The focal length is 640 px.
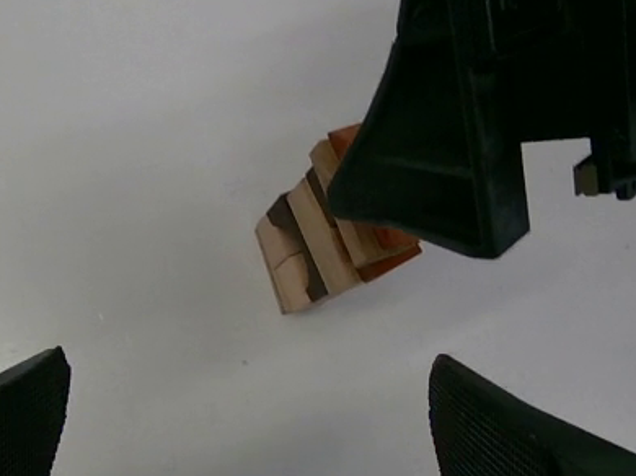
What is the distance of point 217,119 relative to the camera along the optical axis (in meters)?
0.43

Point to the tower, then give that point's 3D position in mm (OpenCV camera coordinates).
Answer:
[312,242], at (-3, 2, 330)

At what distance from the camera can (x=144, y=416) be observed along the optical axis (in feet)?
1.18

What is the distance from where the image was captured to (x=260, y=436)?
37.8cm

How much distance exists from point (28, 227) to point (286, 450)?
20.5 centimetres

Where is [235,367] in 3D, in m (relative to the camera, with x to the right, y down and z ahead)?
(-0.051, 0.080, 0.385)

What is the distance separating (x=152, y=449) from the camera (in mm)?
354

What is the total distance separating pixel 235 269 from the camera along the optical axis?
1.324 feet

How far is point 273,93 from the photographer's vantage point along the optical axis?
0.45 meters

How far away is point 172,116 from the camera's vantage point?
0.42 meters

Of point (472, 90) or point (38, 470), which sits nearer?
point (38, 470)

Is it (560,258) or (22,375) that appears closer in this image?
(22,375)

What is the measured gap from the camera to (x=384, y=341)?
1.390ft

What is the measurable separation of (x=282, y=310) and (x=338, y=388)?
6.1 centimetres

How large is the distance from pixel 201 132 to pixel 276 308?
127 mm

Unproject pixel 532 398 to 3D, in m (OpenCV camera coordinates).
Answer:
(0.149, 0.112, 0.449)

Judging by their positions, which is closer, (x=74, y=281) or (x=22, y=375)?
(x=22, y=375)

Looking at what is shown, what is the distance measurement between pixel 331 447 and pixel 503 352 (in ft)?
0.47
